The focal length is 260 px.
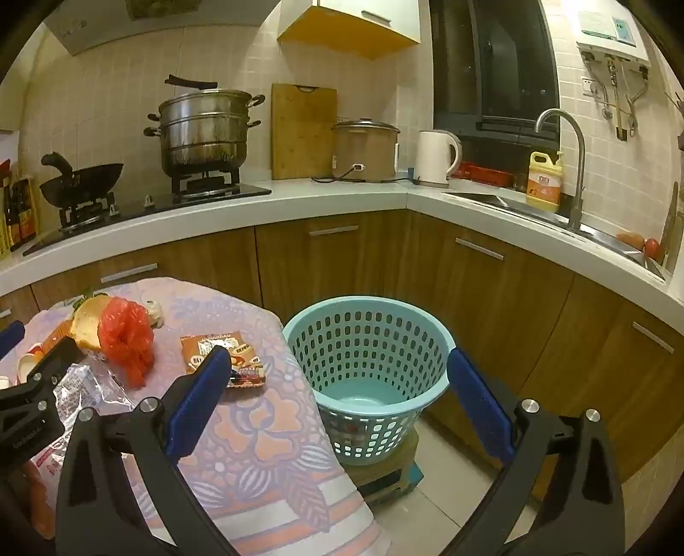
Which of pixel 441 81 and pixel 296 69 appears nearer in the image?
pixel 296 69

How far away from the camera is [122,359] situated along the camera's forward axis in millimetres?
187

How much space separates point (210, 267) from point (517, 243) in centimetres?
67.3

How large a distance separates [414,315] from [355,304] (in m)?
0.11

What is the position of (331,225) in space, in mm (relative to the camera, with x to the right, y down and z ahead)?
(-25, -135, 657)

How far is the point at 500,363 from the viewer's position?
1.894 feet

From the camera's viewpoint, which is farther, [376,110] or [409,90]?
[376,110]

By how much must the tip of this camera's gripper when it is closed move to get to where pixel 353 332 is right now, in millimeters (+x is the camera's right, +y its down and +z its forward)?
(23, 70, 390)

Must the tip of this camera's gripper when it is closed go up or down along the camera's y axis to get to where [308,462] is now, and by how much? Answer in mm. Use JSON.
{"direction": "down", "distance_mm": 111}

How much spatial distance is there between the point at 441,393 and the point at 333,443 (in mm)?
196

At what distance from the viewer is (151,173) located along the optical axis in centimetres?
78.2

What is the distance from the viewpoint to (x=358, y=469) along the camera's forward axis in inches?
16.08

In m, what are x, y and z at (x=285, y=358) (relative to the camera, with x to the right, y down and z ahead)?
(-0.061, 0.087, 0.278)

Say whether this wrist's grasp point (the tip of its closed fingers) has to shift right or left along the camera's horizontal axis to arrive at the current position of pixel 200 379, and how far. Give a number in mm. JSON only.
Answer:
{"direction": "left", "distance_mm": 51}

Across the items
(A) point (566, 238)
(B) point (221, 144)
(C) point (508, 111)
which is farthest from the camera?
(C) point (508, 111)

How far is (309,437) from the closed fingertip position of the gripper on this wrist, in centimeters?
12.2

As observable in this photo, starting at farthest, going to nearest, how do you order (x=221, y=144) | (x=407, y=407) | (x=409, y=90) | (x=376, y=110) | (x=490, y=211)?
(x=376, y=110)
(x=409, y=90)
(x=221, y=144)
(x=490, y=211)
(x=407, y=407)

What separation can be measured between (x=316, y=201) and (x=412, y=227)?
1.053 ft

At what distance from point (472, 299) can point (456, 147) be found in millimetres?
629

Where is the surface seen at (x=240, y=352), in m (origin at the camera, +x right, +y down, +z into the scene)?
(-0.107, 0.078, 0.259)

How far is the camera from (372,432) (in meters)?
0.32

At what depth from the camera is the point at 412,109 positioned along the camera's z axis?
108.1cm

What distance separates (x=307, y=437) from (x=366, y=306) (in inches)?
12.95

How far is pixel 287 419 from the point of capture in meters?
0.21

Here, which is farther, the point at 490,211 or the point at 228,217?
the point at 490,211

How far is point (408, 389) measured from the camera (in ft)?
1.60

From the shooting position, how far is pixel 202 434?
0.18 meters
